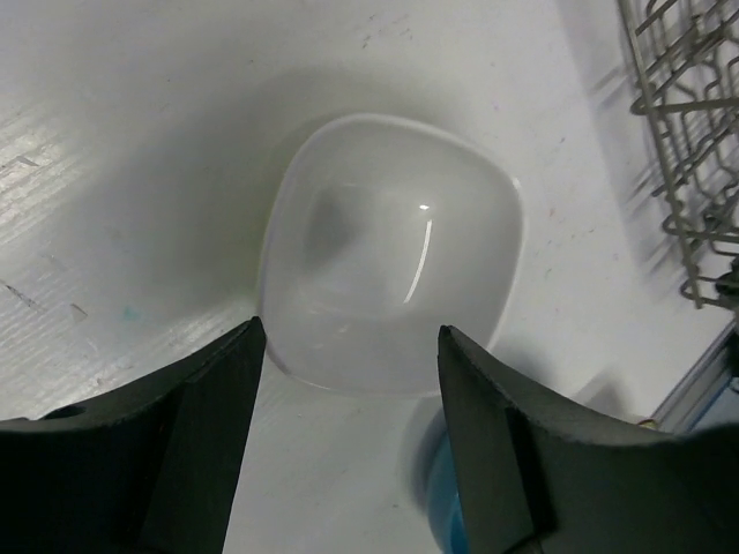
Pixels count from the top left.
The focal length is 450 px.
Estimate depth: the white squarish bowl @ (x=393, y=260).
21.7 cm
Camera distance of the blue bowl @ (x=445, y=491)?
24.2 cm
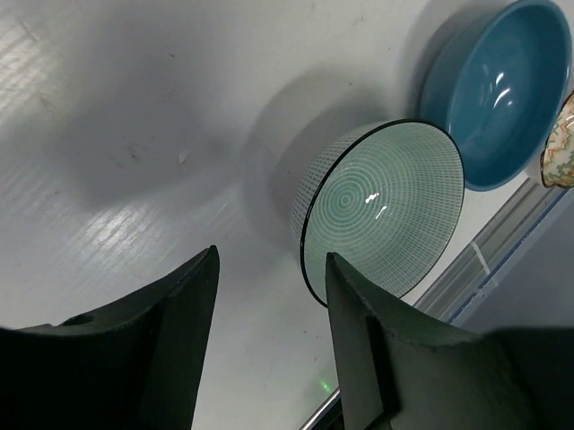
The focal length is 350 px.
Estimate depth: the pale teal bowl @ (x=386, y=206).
23.5 cm
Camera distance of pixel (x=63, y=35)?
14.0 cm
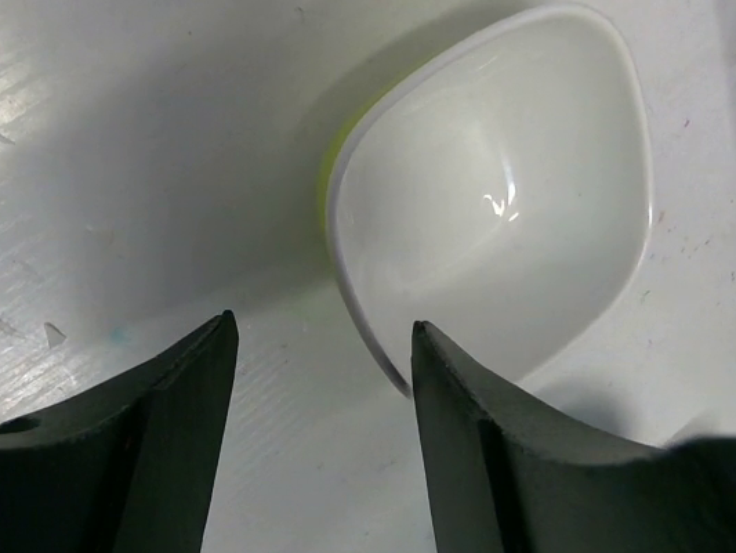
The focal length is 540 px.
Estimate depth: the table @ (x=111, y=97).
13.3 cm
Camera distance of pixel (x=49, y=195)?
13.4 cm
